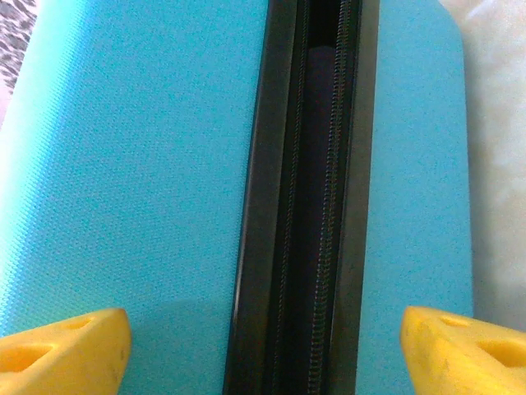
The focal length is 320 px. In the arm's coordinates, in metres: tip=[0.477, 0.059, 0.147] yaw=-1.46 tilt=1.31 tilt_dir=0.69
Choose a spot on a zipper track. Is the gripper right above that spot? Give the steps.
Zipper track: at (318, 328)
Going straight down, the gripper lands at: (325, 326)
Offset right in the image ≈ -0.001 m
Offset up in the image ≈ -0.001 m
Image right, in the arm's axes = (cos(yaw), sin(yaw)) = (cos(-1.46), sin(-1.46)) = (0.111, -0.994)
Image up, in the arm's axes = (-sin(yaw), cos(yaw)) = (0.994, 0.111)
Move = offset right · image right + offset up · image up = -0.001 · (0.111, -0.994) + (-0.001) · (0.994, 0.111) = (-0.001, 0.001) m
New position = tip + move = (0.477, 0.059) + (-0.001, 0.001) = (0.476, 0.060) m
Distance to move = √((-0.001)² + 0.001²) = 0.001 m
Lined up (within 0.02 m)? 0.001 < 0.02, so yes
